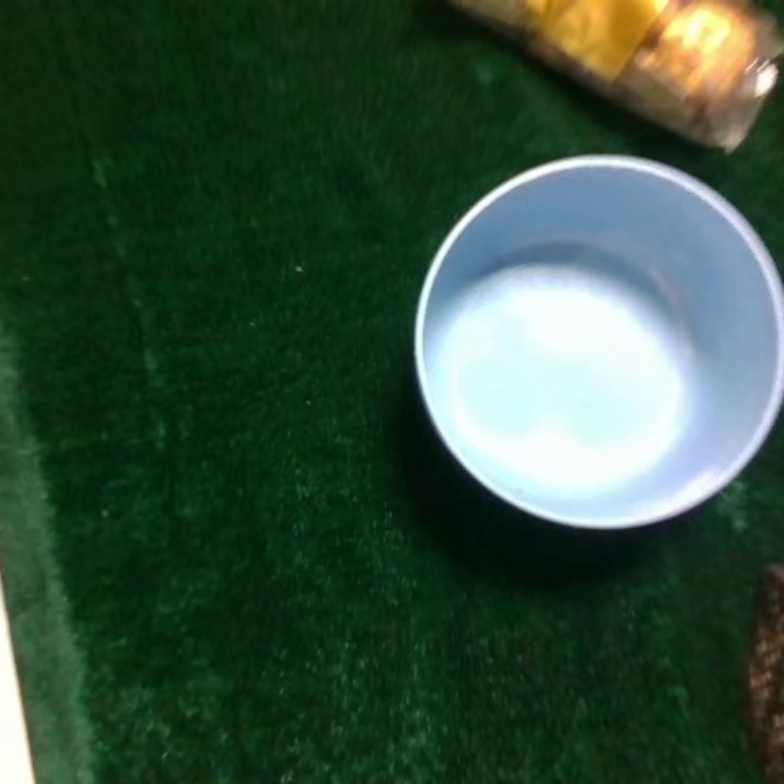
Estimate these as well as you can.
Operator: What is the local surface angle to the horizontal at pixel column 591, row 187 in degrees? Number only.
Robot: 74
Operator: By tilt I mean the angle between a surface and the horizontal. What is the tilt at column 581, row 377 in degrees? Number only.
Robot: 1
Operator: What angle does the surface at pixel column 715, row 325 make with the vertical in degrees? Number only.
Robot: 10
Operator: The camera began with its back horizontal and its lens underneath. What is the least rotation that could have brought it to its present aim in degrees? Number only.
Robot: 5
